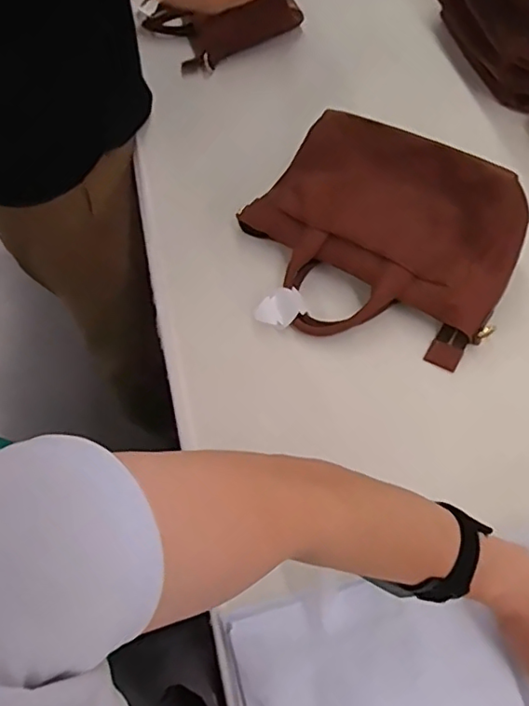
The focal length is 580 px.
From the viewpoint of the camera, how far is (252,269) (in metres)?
0.688

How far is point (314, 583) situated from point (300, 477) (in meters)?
0.216

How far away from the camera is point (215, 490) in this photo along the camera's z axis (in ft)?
0.913

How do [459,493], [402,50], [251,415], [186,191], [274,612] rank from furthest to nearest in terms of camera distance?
[402,50] > [186,191] > [251,415] > [459,493] > [274,612]

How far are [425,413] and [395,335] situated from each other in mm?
95

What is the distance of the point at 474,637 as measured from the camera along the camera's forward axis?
17.67 inches

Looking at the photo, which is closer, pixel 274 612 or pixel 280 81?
pixel 274 612

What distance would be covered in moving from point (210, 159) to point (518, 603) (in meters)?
0.615

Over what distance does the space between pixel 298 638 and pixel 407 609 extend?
0.298ft

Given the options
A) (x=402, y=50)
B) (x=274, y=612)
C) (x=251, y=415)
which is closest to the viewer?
(x=274, y=612)

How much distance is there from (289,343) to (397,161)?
0.232 m

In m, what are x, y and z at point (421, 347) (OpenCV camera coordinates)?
(0.169, -0.006, 0.623)

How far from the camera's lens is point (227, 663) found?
46.0 centimetres

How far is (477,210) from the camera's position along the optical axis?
0.621 meters

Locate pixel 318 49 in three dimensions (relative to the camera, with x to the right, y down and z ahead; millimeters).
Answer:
(79, -438, 835)

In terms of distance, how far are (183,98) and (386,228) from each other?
0.474m

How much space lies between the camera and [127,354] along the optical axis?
108.0 centimetres

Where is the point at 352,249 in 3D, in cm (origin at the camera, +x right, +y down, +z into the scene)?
(10.0, -11.8, 65.6)

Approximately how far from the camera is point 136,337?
3.439ft

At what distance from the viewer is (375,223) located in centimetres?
63.1

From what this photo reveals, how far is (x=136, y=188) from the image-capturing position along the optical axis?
0.851 m

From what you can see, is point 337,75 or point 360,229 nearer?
point 360,229

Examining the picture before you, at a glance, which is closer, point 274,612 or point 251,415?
point 274,612
